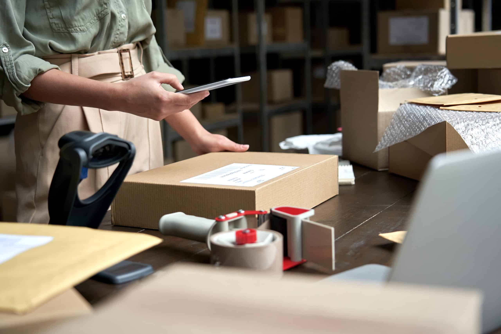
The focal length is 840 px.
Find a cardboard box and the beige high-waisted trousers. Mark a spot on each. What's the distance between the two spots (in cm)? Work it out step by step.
Cardboard box: at (223, 198), depth ≈ 148.5 cm
Beige high-waisted trousers: at (79, 118), depth ≈ 188.3 cm
Gap in the image plane ≈ 37.4 cm
Depth gap = 188.3 − 148.5 = 39.8 cm
Distance = √(gap in the image plane² + depth gap²) = √(37.4² + 39.8²) = 54.6 cm
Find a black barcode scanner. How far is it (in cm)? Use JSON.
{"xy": [97, 203], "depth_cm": 135.7}
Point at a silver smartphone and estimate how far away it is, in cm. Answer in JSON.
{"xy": [215, 84], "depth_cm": 158.9}
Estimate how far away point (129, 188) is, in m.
1.575
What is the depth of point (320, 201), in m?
1.671
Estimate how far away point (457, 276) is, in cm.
104.9
